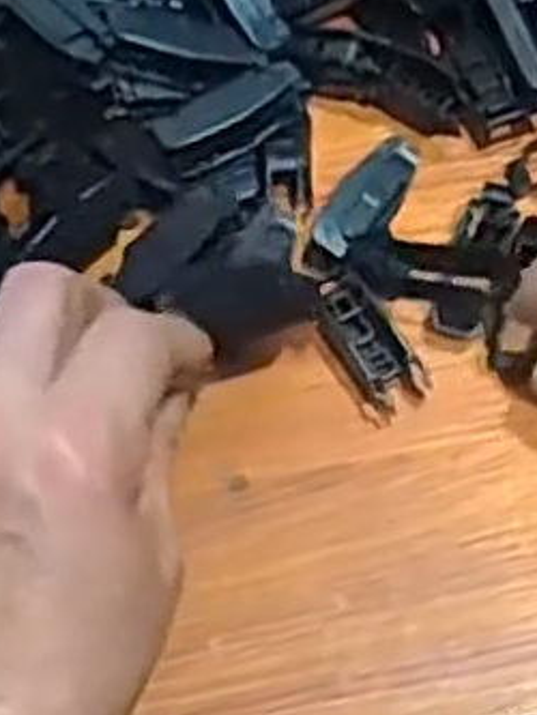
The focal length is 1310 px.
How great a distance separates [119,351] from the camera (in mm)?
333

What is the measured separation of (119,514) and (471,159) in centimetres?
19.4

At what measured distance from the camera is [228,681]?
14.25 inches

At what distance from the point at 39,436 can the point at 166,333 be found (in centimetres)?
5.3

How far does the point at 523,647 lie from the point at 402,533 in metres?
0.05

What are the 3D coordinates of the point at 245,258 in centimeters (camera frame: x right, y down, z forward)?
(-0.7, -3.0, 41.1)

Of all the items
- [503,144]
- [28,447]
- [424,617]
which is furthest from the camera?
[503,144]

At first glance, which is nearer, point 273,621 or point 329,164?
point 273,621

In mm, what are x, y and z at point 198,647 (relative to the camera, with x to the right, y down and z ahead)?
(-20, 82, 367)

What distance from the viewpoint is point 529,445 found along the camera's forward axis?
1.286 feet

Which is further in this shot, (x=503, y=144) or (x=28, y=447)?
(x=503, y=144)

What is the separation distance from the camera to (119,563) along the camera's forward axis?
31.6 cm

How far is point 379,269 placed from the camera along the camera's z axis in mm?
410

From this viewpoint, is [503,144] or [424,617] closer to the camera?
[424,617]

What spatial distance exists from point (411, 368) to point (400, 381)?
11 mm

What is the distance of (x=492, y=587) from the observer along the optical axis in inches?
14.56

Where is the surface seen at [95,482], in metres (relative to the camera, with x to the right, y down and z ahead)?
(-0.040, 0.030, 0.311)

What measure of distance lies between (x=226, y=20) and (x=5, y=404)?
0.556 feet

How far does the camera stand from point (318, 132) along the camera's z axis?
448mm

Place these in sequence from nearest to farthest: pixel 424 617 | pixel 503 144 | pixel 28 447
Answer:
pixel 28 447, pixel 424 617, pixel 503 144

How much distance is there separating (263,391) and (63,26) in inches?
4.84

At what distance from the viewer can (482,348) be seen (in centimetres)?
40.7

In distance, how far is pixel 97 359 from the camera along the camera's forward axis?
0.33 metres
